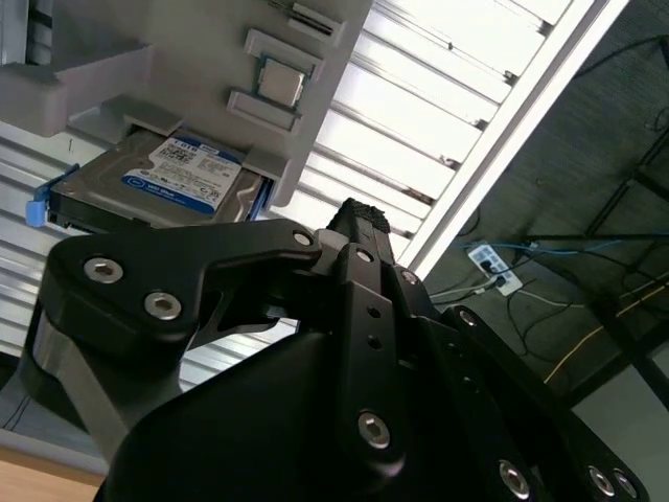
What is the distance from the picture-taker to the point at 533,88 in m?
0.333

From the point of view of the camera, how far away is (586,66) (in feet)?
3.539

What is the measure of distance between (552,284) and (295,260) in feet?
4.966

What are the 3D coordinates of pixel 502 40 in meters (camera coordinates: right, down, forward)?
(0.129, -0.158, 0.313)

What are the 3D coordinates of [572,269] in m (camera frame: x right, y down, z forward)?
(0.799, 0.072, 1.373)

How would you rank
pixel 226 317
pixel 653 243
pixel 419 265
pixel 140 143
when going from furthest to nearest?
1. pixel 653 243
2. pixel 419 265
3. pixel 140 143
4. pixel 226 317

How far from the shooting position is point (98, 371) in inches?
2.71

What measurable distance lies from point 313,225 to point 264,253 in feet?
0.988

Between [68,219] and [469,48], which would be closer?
[68,219]

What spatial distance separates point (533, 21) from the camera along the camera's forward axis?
30.6cm

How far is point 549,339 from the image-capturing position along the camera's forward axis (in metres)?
1.575

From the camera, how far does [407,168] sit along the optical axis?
1.215 ft

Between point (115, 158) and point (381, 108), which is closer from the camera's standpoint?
point (115, 158)

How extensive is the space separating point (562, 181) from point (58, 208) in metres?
1.338

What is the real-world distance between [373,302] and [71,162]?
0.386 meters

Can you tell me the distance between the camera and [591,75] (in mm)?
1091

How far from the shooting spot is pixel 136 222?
0.230 metres
